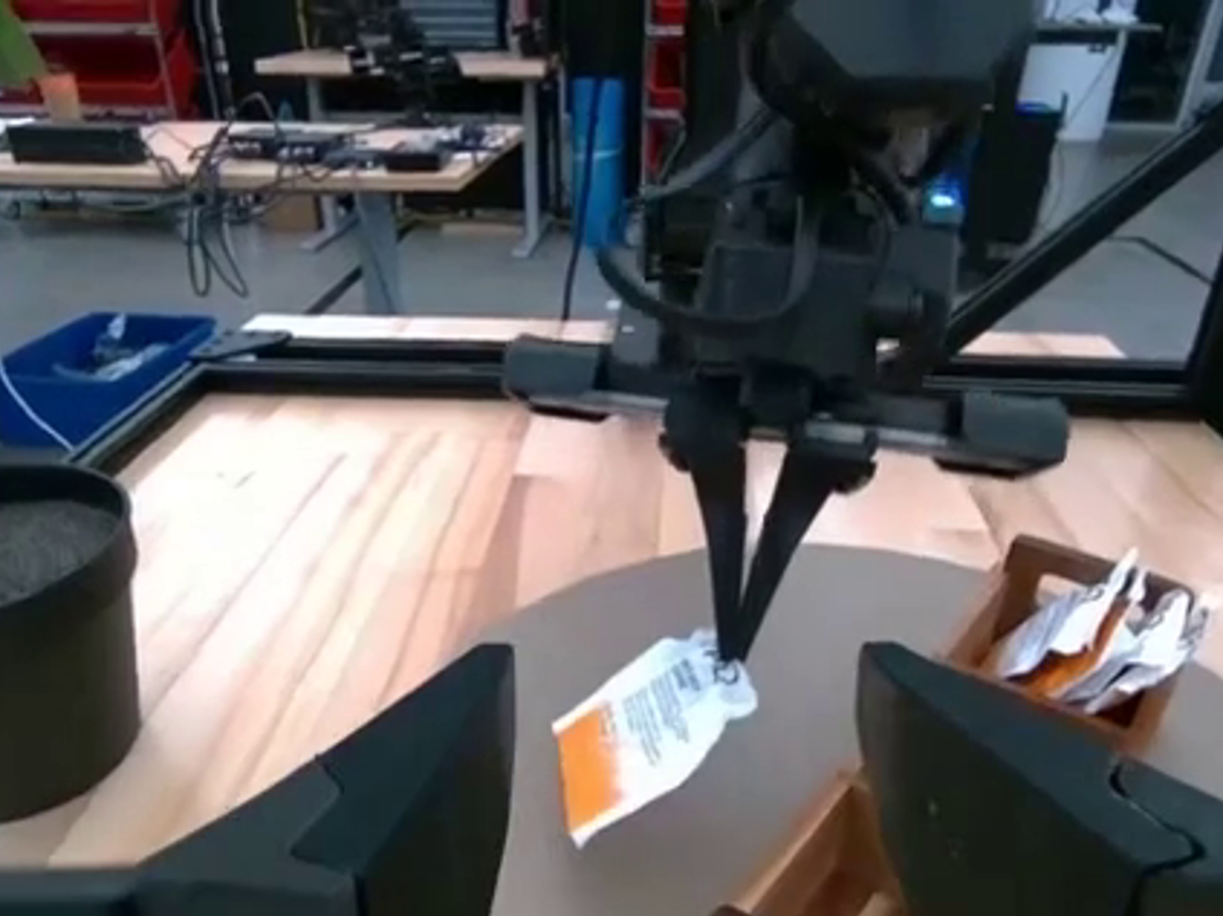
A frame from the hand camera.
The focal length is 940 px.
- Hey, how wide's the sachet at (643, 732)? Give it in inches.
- roughly 3.0 inches
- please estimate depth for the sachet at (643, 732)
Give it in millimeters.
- 319 millimeters.
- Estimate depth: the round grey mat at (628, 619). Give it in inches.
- Depth: 17.6 inches.
